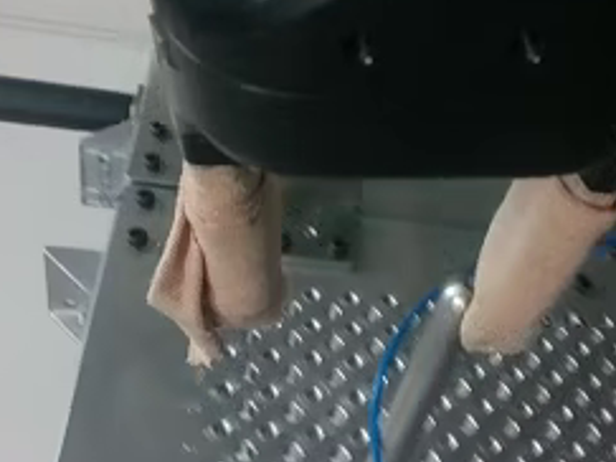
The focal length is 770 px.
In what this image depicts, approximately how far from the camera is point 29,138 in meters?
1.358

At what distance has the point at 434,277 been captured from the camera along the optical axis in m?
0.410

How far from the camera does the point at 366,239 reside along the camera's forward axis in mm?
422

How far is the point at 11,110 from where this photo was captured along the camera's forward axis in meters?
0.509

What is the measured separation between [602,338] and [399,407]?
21.8 centimetres

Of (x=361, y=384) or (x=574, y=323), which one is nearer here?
(x=361, y=384)

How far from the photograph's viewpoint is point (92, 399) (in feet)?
1.073

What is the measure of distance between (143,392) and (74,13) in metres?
1.383

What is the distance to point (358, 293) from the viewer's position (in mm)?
393

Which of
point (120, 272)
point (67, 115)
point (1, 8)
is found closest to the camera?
point (120, 272)

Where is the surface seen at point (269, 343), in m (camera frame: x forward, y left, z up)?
(0.362, 0.018, -0.053)

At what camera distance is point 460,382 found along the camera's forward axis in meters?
0.365

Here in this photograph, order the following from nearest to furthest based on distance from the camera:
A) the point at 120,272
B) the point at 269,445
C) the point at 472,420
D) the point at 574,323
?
1. the point at 269,445
2. the point at 472,420
3. the point at 120,272
4. the point at 574,323

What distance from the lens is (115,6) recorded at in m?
1.550

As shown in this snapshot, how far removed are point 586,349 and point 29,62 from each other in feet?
4.481

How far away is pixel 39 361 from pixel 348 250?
0.777 m

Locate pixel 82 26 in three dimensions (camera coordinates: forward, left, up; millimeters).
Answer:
(1582, 451, 409)

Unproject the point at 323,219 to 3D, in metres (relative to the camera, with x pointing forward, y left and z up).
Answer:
(0.422, -0.008, 0.006)

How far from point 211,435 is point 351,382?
2.73 inches

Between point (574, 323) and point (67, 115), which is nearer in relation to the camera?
point (574, 323)

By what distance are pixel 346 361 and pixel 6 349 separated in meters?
0.831

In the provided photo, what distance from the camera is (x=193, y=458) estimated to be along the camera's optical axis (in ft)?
1.034

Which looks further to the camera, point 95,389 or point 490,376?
point 490,376
